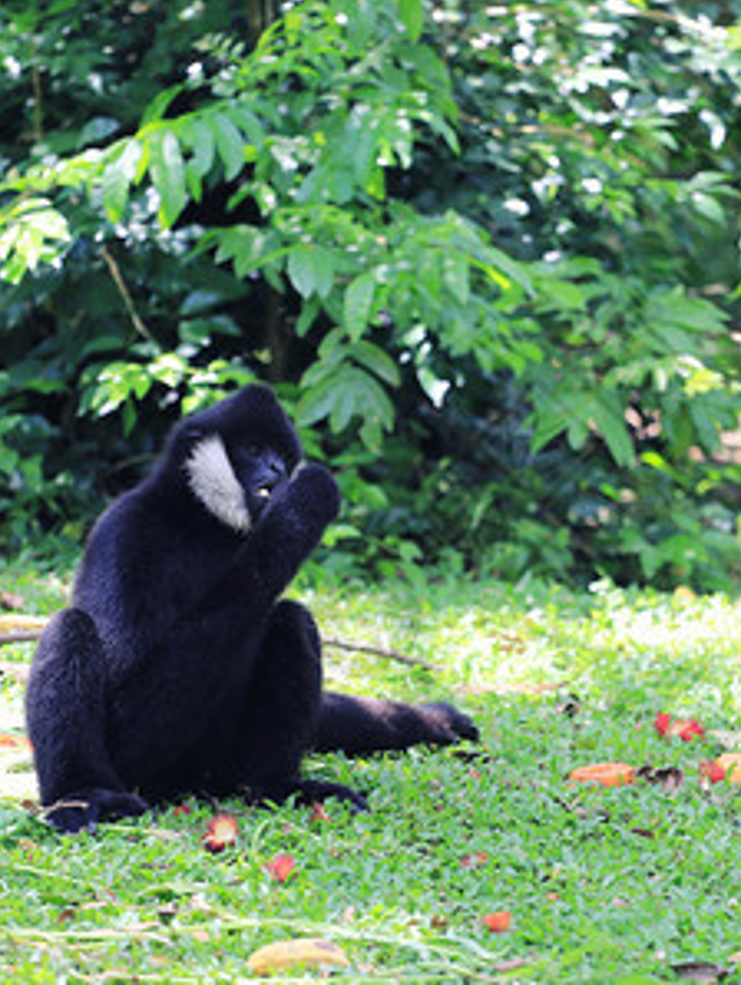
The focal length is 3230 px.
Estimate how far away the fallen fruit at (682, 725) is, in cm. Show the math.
Edges: (653, 722), (704, 733)
Actual size ≈ 18.2 cm
Apparent size = √((704 − 653)² + (733 − 722)²) = 52 px
Distance from the camera = focal length × actual size / apparent size = 3230 × 18.2 / 52 = 1130.5 cm
